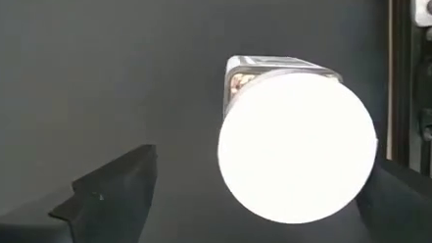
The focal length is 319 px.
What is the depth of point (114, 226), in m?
0.074
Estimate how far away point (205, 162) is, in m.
0.208
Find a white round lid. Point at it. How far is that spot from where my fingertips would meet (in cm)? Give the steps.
Where the fingertips would meet: at (256, 158), depth ≈ 10.9 cm
White round lid: at (296, 146), depth ≈ 8.2 cm
Forward = object depth - fingertip depth = 8.2 - 10.9 = -2.7 cm
Right of the fingertips ≈ 0.8 cm
Down from the fingertips ≈ -0.7 cm
Straight-line distance = √(forward² + right² + down²) = √((-2.7)² + 0.8² + (-0.7)²) = 2.9 cm
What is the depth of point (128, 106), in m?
0.198
